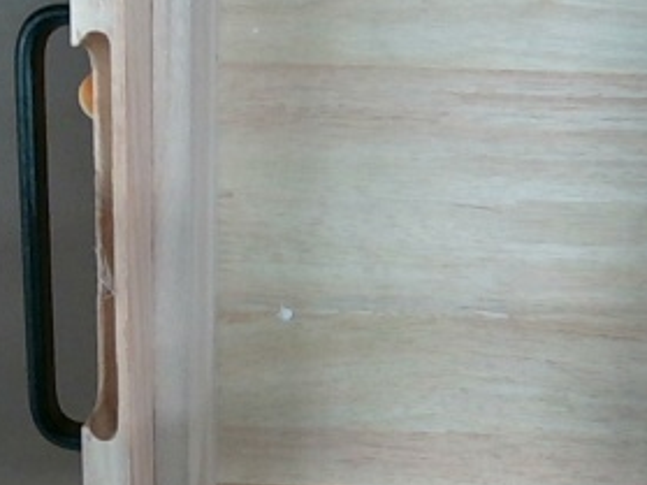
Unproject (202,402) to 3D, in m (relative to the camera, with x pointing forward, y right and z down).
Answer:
(0.363, -0.049, 0.065)

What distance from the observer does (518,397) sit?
395 millimetres

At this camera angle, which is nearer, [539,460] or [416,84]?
[416,84]

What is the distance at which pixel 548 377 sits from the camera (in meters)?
0.392

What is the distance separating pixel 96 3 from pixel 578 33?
0.638 ft

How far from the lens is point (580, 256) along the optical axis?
1.249 feet

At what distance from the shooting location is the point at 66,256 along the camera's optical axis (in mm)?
609

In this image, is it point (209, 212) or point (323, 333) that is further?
point (323, 333)

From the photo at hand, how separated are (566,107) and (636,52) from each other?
35 mm

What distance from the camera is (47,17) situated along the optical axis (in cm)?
31.3

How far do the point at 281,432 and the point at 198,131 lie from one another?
148mm

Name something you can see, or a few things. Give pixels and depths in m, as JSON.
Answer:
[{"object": "tray", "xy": [506, 212], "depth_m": 0.378}]

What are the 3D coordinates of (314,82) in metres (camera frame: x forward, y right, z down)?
(0.369, -0.004, -0.065)

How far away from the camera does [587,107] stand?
368mm

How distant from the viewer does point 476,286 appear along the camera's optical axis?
0.385 meters

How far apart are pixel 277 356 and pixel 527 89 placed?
0.155 meters

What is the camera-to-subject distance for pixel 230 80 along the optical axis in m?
0.370

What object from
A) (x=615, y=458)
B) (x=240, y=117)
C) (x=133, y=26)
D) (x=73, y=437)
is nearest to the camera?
(x=133, y=26)
